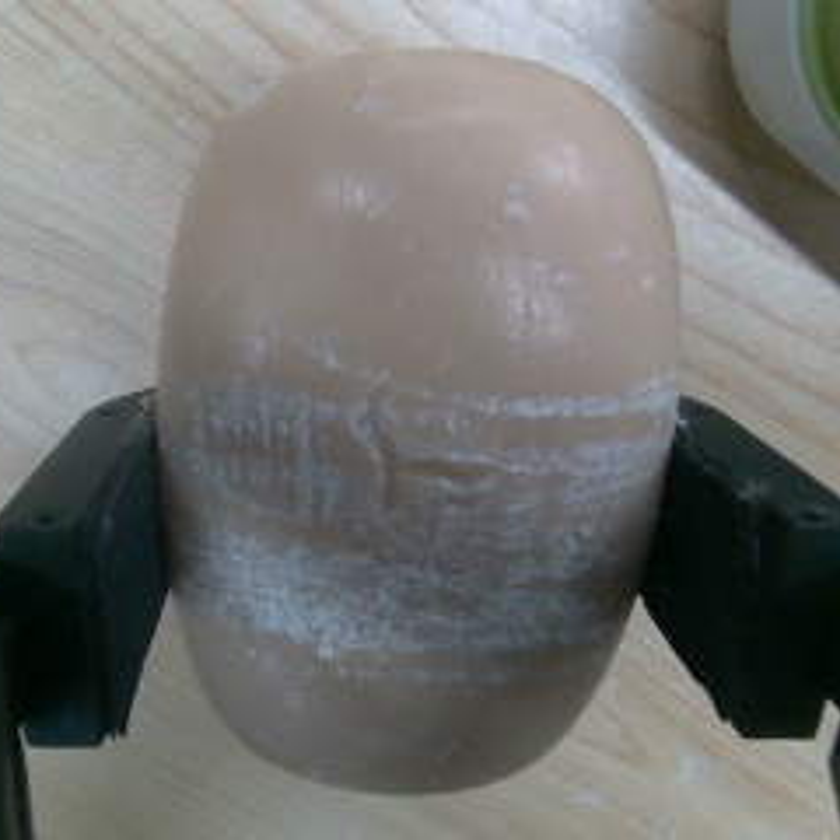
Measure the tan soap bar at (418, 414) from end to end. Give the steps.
True size ~ 7.5 cm
Edges: (418, 54), (418, 789)
Size in pixels = 789 - 54 = 735 px
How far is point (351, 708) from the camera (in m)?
0.079
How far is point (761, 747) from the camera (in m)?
0.163
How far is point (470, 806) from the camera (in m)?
0.172
